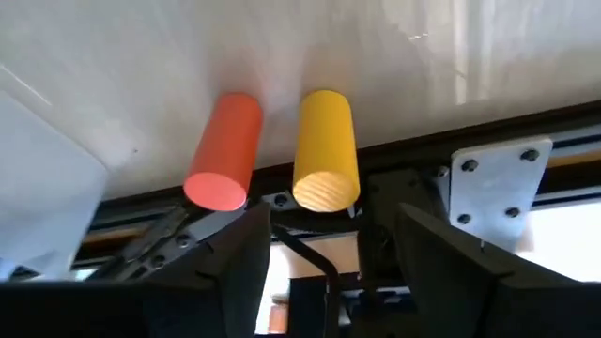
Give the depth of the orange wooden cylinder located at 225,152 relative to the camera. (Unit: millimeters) From the lens, the orange wooden cylinder located at 225,152 is about 143 millimeters away.
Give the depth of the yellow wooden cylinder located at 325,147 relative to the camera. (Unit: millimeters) From the lens, the yellow wooden cylinder located at 325,147 is about 137 millimeters away.
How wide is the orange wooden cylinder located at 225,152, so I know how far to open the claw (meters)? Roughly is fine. The width across the orange wooden cylinder located at 225,152 works out to 0.03 meters.
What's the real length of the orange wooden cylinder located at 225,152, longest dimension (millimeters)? A ruler laid along the orange wooden cylinder located at 225,152 would read about 66 millimeters.
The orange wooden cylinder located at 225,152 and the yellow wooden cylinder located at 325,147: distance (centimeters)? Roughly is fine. The distance of the orange wooden cylinder located at 225,152 from the yellow wooden cylinder located at 325,147 is about 5 centimeters.
